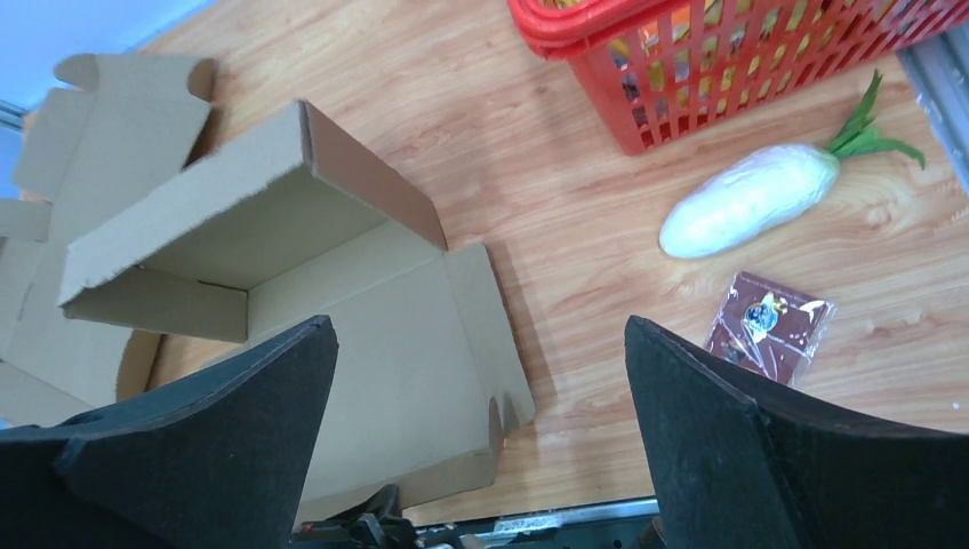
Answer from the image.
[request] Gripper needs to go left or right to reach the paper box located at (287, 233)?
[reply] left
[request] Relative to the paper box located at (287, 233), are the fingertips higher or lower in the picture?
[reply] lower
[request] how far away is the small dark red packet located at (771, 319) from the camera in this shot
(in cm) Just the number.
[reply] 36.4
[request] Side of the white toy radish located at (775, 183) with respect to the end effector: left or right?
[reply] right
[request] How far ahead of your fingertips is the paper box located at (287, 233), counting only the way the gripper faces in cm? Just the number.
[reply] 23.1
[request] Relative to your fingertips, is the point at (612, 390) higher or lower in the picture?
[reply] lower
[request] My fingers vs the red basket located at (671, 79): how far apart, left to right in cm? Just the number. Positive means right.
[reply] 12.1
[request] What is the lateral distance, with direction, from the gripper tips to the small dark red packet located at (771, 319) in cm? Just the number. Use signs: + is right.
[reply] 22.4
